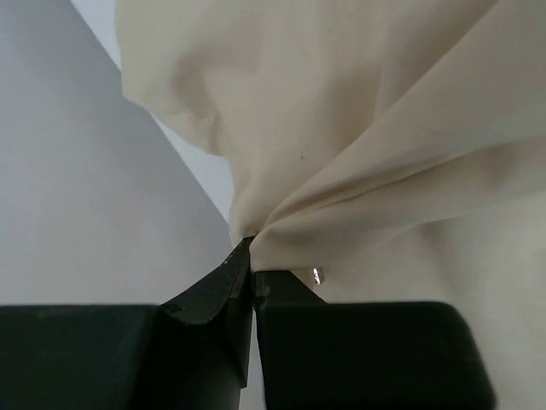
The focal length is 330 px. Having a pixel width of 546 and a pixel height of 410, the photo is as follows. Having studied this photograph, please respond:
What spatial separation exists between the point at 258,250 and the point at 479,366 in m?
0.094

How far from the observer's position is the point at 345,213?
0.393 ft

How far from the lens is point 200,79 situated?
18.6 centimetres

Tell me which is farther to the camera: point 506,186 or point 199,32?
point 199,32

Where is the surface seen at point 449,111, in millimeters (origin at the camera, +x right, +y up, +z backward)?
(60, 32, -107)

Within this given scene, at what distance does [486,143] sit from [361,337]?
10.9 centimetres

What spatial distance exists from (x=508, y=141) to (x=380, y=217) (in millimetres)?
49

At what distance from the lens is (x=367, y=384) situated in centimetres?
2.8

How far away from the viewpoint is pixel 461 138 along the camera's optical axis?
0.109 metres

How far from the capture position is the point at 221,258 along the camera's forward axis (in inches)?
11.56

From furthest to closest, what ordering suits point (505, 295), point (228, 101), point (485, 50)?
point (228, 101), point (505, 295), point (485, 50)

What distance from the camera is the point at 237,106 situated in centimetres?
17.5

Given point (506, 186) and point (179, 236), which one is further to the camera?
point (179, 236)

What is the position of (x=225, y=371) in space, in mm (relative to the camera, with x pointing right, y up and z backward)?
(-7, -30, -61)

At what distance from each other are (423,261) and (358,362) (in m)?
0.134

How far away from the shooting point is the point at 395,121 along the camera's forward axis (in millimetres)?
112

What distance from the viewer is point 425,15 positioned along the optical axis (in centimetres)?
10.6
